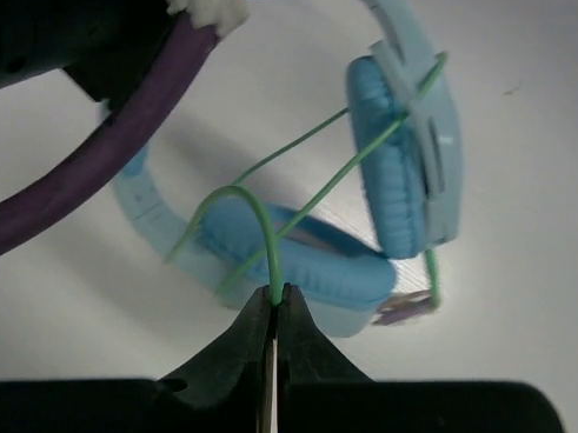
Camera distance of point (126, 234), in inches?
15.9
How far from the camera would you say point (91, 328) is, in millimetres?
385
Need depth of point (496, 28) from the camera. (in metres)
0.509
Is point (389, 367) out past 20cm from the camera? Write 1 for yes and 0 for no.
1
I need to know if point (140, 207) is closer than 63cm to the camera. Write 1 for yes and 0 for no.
1
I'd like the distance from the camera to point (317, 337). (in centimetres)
9.7
